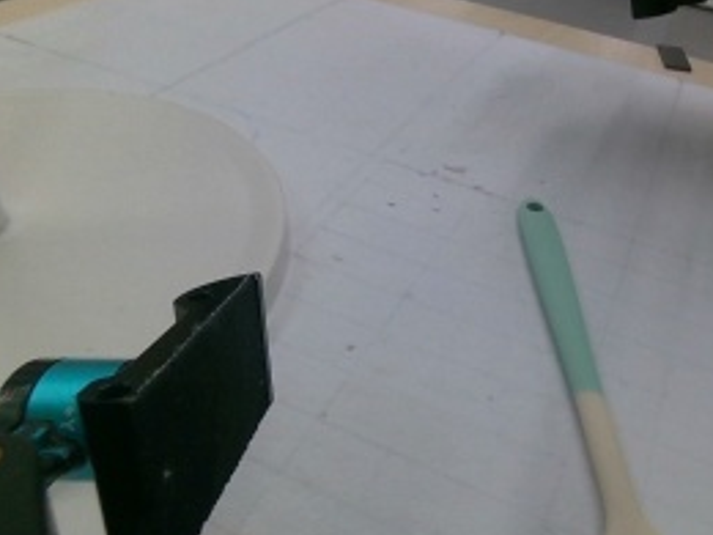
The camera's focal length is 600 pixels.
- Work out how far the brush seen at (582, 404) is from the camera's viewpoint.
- 0.170 m
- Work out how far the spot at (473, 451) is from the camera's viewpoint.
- 0.164 m
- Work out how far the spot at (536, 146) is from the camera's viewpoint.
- 0.299 m
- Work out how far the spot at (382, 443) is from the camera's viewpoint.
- 0.166 m
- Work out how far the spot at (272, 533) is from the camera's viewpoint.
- 0.147 m
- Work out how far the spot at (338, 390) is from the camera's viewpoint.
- 0.180 m
